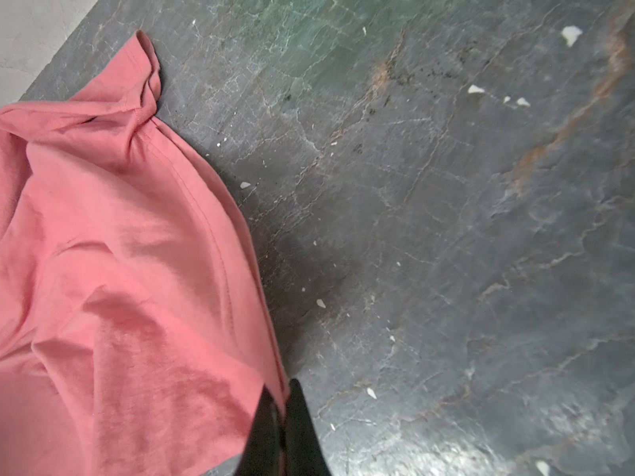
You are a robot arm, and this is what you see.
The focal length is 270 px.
Q1. Judge whether pixel 602,314 lies more than 200 millimetres away from the camera. (Y/N)
A1. N.

Q2. Distance of pixel 87,154 from the lens?
A2. Around 231 millimetres.

Q3. Need depth of pixel 335,183 from the camera.
A3. I'd estimate 187 millimetres.

Q4. At what distance from the camera does pixel 237,110 appear?
A4. 221 millimetres or so.

Q5. I want the one farther from the camera, pixel 142,102 or pixel 336,190.
A5. Looks like pixel 142,102.

Q6. distance from camera to pixel 281,163?
A6. Looks like 202 millimetres.

Q7. What is the Euclidean distance between pixel 142,102 and pixel 87,154?
A7. It's about 70 millimetres.

